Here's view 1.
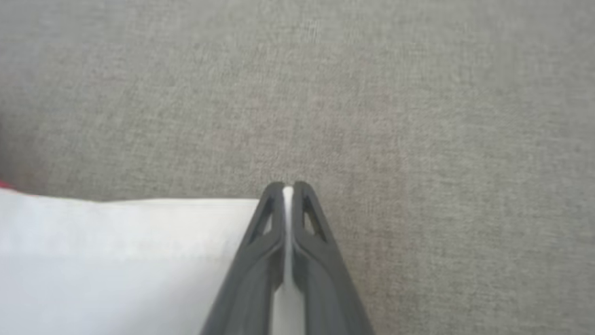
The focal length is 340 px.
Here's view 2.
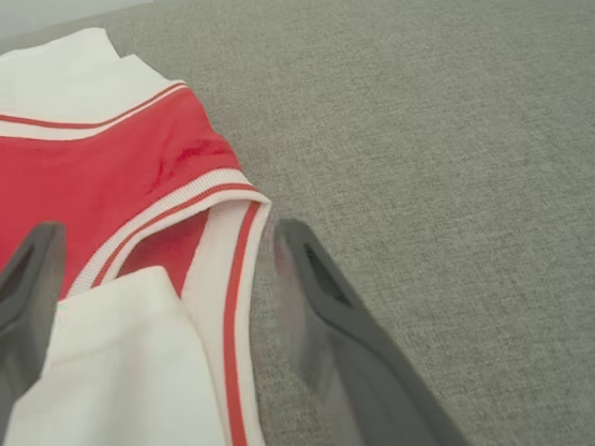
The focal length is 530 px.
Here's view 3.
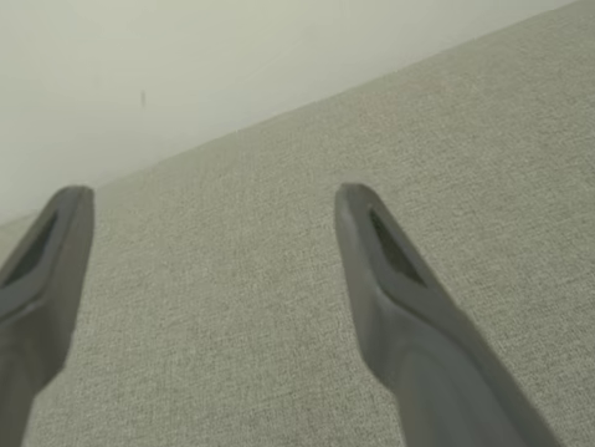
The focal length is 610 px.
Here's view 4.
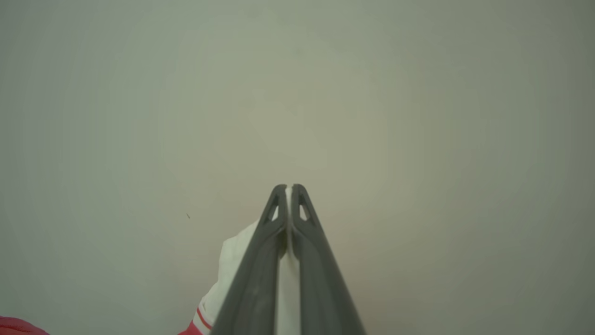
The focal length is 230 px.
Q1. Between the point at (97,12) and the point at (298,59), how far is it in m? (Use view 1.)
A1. The segment joining the point at (298,59) and the point at (97,12) has a length of 0.109 m.

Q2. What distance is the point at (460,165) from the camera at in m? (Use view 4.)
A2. Seen from the camera, the point at (460,165) lies at a depth of 0.278 m.

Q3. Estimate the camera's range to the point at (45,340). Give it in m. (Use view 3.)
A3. By my estimate, the point at (45,340) is 0.081 m from the camera.

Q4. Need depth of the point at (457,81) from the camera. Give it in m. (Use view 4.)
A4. The distance from the camera to the point at (457,81) comes out to 0.263 m.

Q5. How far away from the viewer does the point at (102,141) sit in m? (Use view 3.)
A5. The depth of the point at (102,141) is 0.595 m.

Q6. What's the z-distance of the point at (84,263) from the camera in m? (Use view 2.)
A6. The depth of the point at (84,263) is 0.163 m.

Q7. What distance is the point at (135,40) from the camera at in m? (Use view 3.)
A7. The depth at the point at (135,40) is 0.536 m.

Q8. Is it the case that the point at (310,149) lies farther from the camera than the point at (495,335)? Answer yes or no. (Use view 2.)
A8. Yes

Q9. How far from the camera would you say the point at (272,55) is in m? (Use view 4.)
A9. The image puts the point at (272,55) at a depth of 0.299 m.

